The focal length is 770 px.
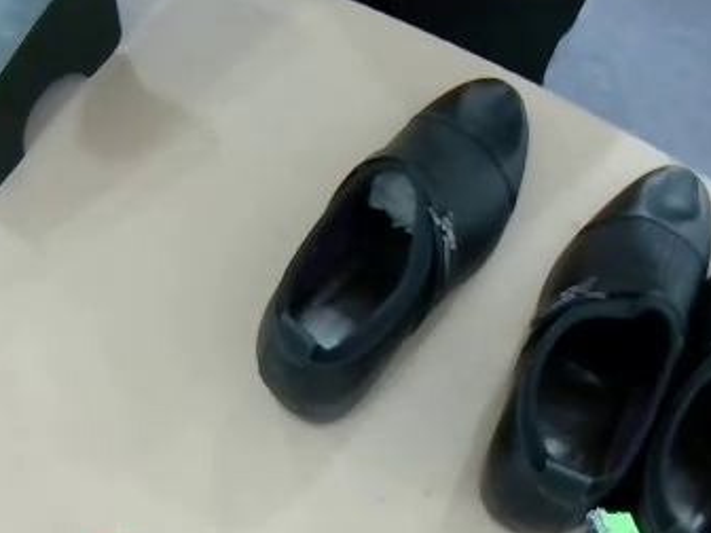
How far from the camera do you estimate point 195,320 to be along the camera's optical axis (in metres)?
0.481

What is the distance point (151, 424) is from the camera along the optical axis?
1.481 ft

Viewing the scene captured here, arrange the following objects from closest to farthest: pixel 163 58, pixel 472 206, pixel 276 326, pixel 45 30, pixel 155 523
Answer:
pixel 276 326 → pixel 155 523 → pixel 472 206 → pixel 45 30 → pixel 163 58

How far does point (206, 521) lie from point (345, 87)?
32.0 cm

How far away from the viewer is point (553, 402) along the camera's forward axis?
414 millimetres

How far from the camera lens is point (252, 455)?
1.454ft

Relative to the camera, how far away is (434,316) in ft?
1.585

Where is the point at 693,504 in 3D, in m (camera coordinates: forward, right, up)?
(0.359, 0.176, -0.119)

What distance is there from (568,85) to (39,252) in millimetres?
1435

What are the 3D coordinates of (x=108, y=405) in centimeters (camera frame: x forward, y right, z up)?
(45.6, -15.3, -8.3)

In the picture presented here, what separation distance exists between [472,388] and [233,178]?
0.705 feet

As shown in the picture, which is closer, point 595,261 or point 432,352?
point 595,261

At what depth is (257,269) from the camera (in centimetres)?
49.7

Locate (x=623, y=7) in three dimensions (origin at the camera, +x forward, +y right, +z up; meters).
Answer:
(1.813, 0.670, 0.673)

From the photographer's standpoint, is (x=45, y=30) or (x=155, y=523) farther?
(x=45, y=30)

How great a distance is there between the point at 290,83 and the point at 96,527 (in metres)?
0.338

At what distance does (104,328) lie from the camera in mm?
478

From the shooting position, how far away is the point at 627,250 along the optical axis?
44.2cm

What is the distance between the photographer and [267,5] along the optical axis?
599 millimetres

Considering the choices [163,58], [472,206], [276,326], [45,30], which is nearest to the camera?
[276,326]

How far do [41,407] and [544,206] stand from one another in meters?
0.358

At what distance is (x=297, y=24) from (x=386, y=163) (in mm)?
227

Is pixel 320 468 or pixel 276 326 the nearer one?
pixel 276 326
